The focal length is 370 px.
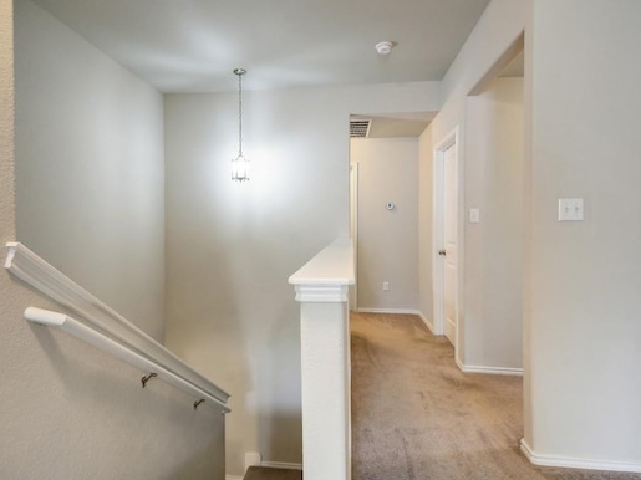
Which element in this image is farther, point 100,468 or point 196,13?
point 196,13

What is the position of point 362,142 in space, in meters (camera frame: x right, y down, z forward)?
(0.57, -1.34, 5.03)

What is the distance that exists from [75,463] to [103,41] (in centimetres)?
278

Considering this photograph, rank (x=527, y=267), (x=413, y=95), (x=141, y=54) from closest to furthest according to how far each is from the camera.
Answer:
(x=527, y=267), (x=141, y=54), (x=413, y=95)

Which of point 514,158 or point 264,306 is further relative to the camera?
point 264,306

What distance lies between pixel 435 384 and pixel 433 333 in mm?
1365

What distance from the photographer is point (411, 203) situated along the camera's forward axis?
500 cm

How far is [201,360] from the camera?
3.81 metres

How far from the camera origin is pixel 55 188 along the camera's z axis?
2.34 metres

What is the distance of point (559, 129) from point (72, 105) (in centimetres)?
295

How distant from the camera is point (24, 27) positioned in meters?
2.06

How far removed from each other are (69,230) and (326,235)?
2.19 meters

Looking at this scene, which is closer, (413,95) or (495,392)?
(495,392)

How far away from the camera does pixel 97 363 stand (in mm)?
1148

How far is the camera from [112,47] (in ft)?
8.92

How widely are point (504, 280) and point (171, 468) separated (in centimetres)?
253

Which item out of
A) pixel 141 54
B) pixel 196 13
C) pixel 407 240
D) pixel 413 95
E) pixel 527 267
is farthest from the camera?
pixel 407 240

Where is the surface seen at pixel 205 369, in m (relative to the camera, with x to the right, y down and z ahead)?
(-1.19, 1.34, 3.81)

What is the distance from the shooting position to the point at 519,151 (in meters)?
2.89

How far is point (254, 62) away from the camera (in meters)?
3.08

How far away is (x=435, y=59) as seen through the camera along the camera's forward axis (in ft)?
10.1

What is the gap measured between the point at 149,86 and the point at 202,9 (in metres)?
1.47

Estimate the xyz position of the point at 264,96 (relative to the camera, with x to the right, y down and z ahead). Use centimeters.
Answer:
(-58, -147, 370)
